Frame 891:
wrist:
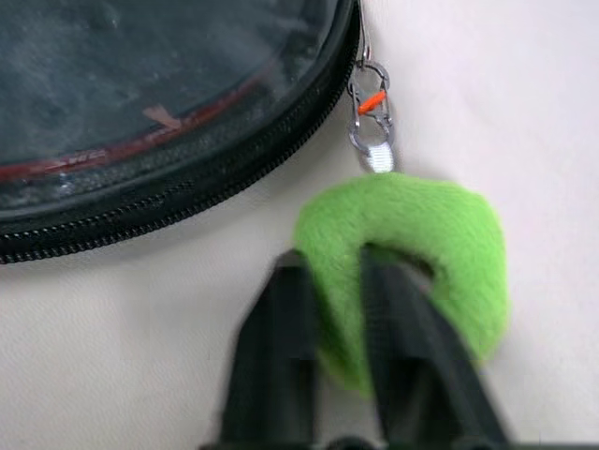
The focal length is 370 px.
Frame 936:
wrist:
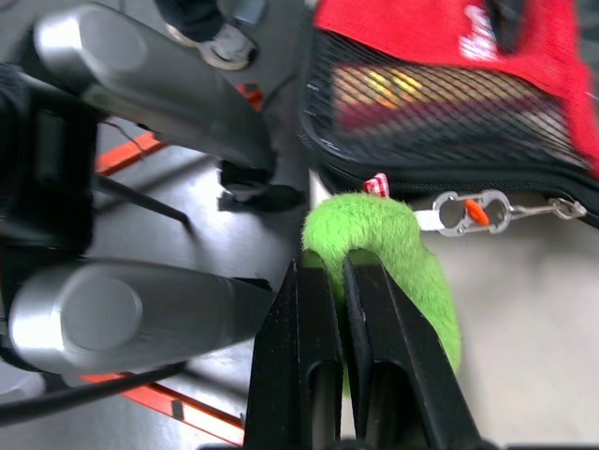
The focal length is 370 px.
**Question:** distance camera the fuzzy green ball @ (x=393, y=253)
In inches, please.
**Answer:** 4.0 inches

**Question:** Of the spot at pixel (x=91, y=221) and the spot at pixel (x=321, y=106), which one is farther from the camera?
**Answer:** The spot at pixel (x=91, y=221)

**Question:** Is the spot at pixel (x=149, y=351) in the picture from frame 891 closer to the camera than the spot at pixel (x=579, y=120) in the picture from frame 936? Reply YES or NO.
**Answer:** YES

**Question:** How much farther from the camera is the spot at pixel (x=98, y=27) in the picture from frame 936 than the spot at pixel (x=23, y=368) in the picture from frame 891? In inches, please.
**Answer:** 9.4 inches

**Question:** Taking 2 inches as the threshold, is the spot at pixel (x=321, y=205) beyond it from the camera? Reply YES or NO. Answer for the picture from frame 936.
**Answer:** YES

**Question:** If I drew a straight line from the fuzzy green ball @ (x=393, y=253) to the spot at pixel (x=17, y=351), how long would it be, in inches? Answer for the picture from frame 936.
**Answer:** 11.9 inches

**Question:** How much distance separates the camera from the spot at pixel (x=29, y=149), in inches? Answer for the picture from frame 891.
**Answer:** 3.3 inches

